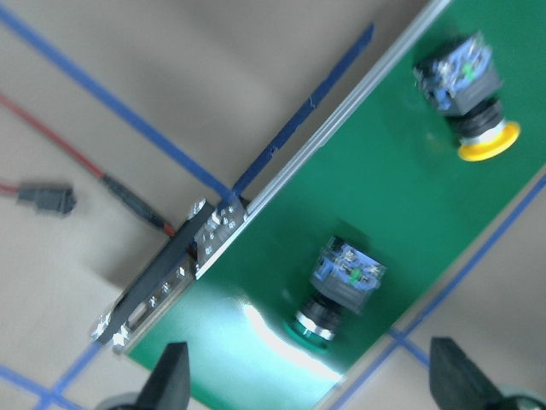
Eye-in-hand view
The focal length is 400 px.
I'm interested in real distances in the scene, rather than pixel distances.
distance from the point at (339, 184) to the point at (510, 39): 16.1 centimeters
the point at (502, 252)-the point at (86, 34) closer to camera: The point at (86, 34)
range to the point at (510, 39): 28.0 centimeters
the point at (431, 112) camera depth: 28.0 centimeters
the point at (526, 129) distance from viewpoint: 30.0 centimeters
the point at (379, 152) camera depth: 27.9 centimeters
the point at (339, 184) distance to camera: 27.8 centimeters
